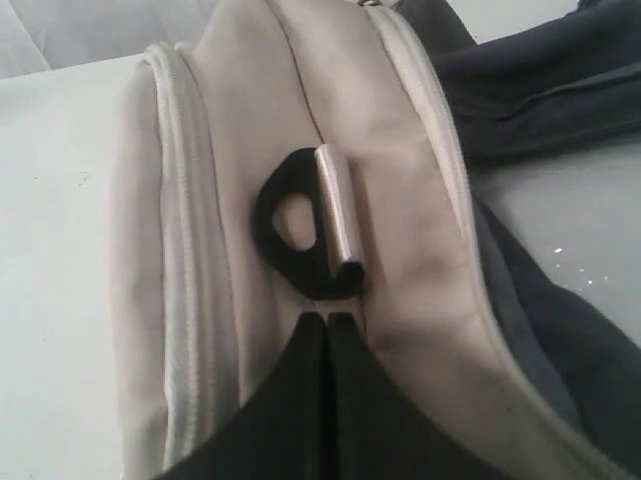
> Check if the point at column 261, row 187 is closer to camera than the point at column 224, row 322. Format: JSON
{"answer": false}
> What's the camera depth reading for the point at column 65, row 99? In cm, please. Format: JSON
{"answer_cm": 59.8}
> So how far away from us is the point at column 450, row 256 in this picture? In cm, please. Format: JSON
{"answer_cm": 14.1}
> I want to know how far the point at column 401, row 110 is from the camera. In cm, please. Format: JSON
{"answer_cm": 17.1}
> What's the camera's distance to the point at column 393, row 91? In cm, please. Format: JSON
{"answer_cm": 17.6}
> Where along the depth axis is the point at column 235, row 445, counting from the camera? In cm, please. Format: JSON
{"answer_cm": 6.7}
> What's the length of the vector from the point at column 450, row 256 to the point at column 401, row 110? In cm, please. Format: JSON
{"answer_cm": 5.8}
